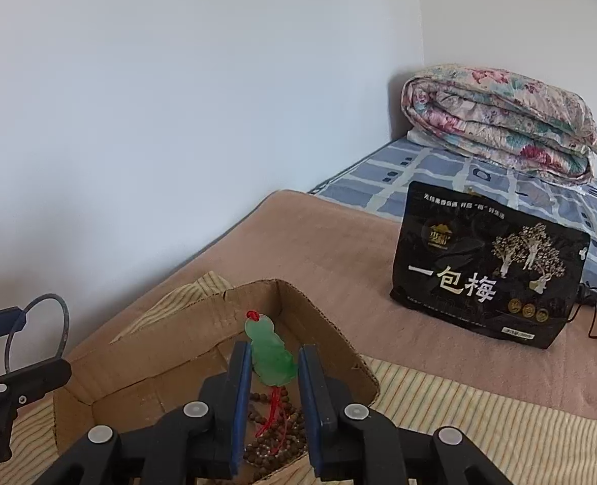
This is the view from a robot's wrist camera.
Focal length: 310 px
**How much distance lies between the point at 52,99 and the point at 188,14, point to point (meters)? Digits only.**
0.223

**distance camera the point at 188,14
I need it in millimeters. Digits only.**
337

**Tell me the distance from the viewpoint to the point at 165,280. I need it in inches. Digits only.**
16.7

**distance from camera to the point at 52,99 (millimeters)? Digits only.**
239

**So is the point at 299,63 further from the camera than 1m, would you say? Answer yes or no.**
no

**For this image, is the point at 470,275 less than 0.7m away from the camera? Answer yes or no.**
yes

